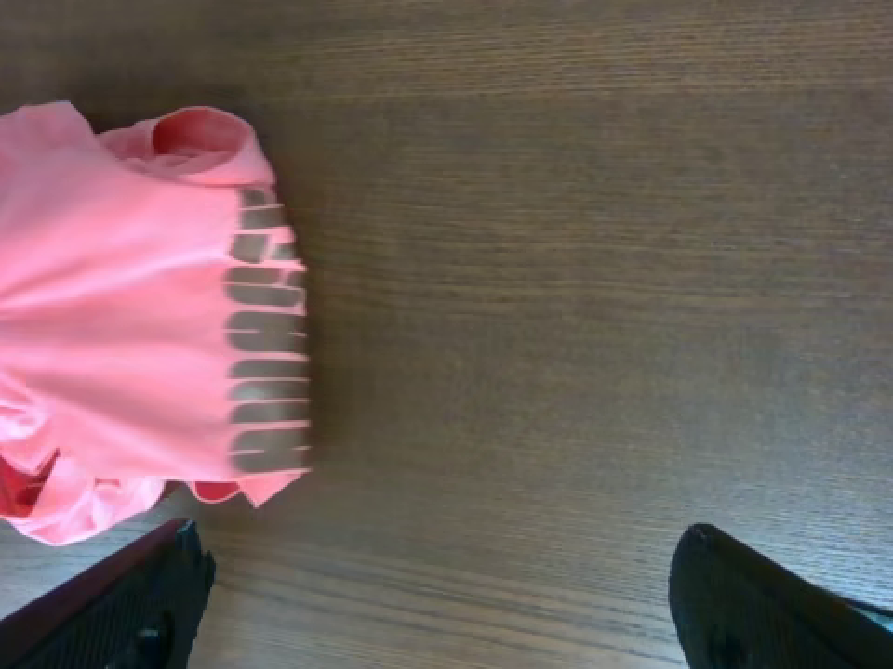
Prompt: Left or right of the gripper: the pink fabric at x=73, y=225? Answer in JSON.
Response: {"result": "left"}

Prompt: Relative to the claw's center line in the wrist camera, how far up or down is the pink fabric at x=73, y=225? I need it in millimeters. Answer in JSON. Count down as positive.
Response: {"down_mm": -9}

Prompt: what depth is the pink fabric at x=73, y=225 at
I need it in millimeters. Answer in JSON.
Response: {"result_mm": 247}

